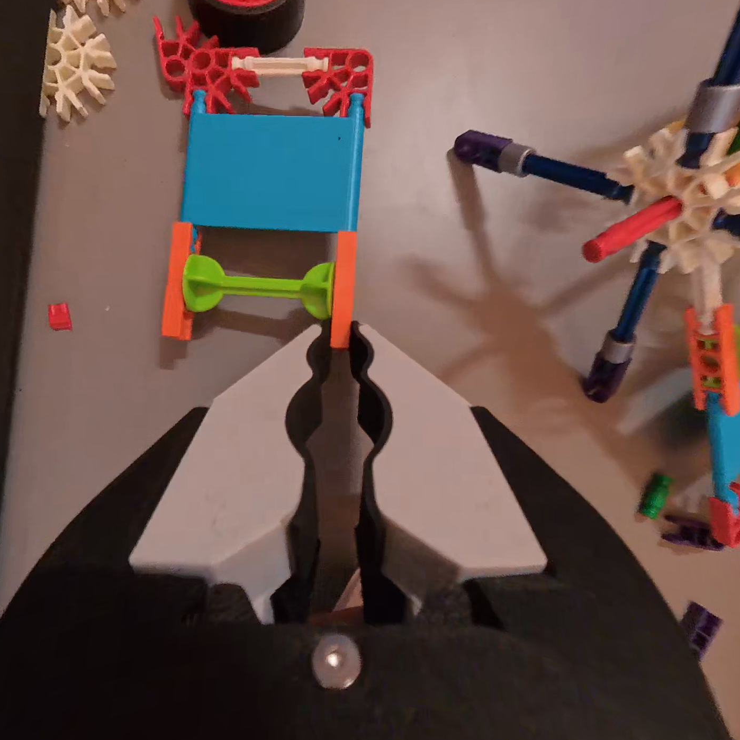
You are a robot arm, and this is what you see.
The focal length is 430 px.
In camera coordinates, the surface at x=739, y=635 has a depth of 189 millimetres.
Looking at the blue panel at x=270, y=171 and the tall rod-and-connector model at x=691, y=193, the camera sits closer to the tall rod-and-connector model.
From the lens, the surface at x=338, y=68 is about 146 millimetres away.
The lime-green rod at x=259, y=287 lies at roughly 133 millimetres from the camera.
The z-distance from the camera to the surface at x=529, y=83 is 175 millimetres.
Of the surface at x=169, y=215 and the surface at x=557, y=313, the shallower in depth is the surface at x=169, y=215.
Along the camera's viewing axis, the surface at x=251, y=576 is 66 millimetres out.
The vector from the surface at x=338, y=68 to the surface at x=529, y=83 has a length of 81 millimetres.
